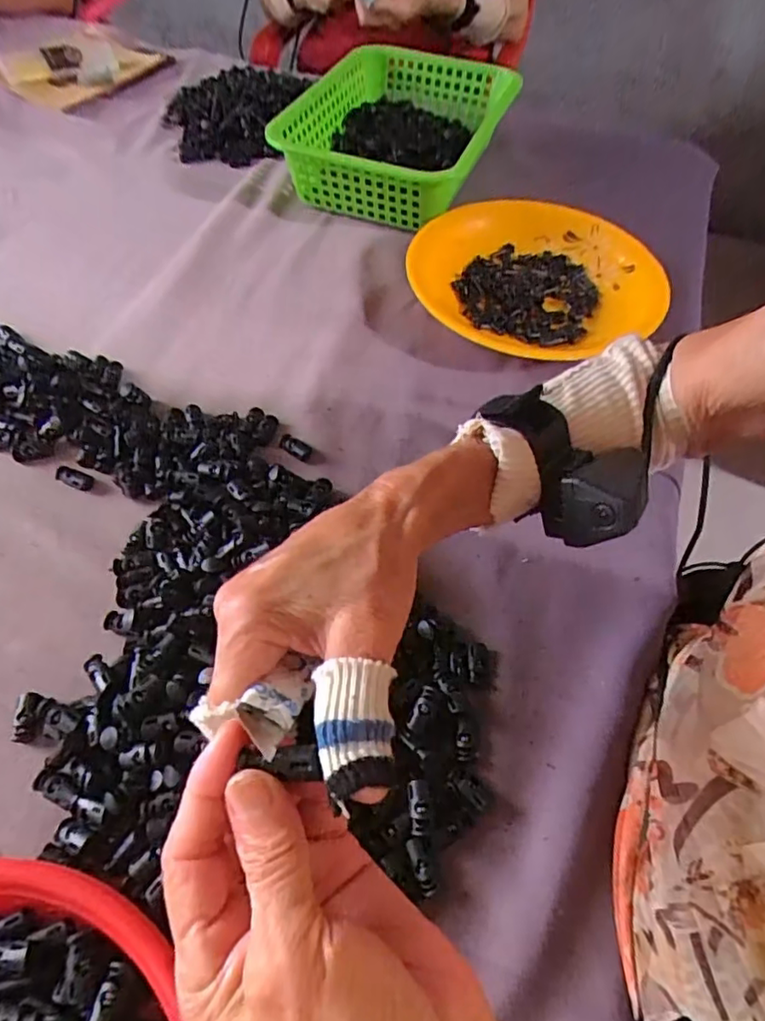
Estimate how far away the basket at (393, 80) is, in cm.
69.3
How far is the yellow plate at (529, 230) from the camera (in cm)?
56.6
